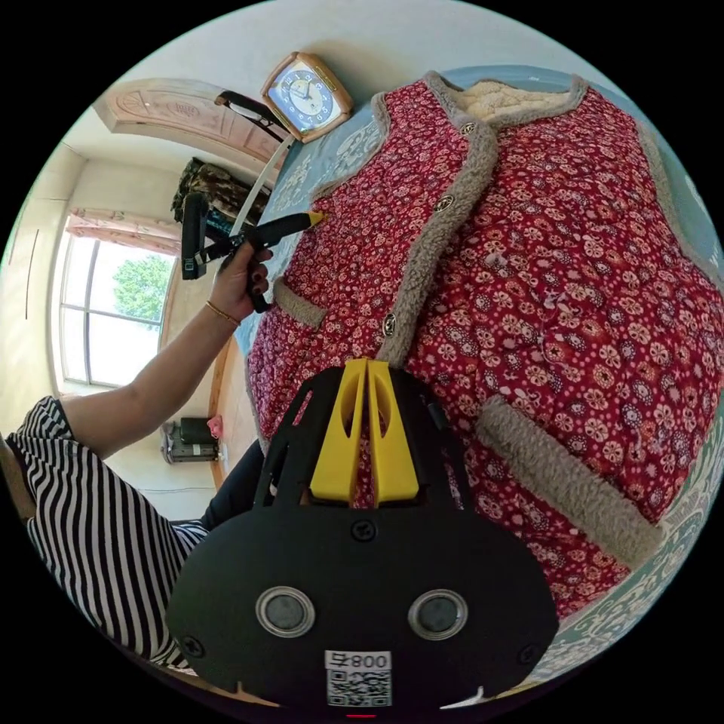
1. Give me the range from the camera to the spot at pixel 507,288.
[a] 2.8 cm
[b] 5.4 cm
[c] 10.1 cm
[c] 10.1 cm
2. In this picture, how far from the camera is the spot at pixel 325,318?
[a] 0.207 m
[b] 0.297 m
[a] 0.207 m
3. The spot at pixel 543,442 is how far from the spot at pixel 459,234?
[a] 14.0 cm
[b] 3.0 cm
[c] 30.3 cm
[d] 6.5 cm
[a] 14.0 cm
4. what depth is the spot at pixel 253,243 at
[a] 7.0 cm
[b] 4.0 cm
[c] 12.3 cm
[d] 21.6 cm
[d] 21.6 cm
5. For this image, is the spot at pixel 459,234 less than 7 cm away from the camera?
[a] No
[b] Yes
[a] No
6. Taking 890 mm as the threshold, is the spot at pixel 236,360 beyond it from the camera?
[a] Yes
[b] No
[a] Yes
